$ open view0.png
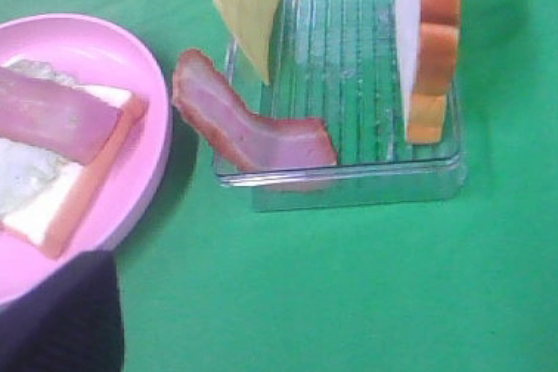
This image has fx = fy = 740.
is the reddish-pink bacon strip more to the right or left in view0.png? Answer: left
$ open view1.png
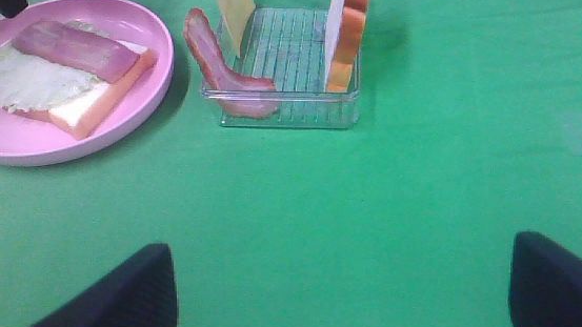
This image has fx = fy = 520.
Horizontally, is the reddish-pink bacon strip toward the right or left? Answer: left
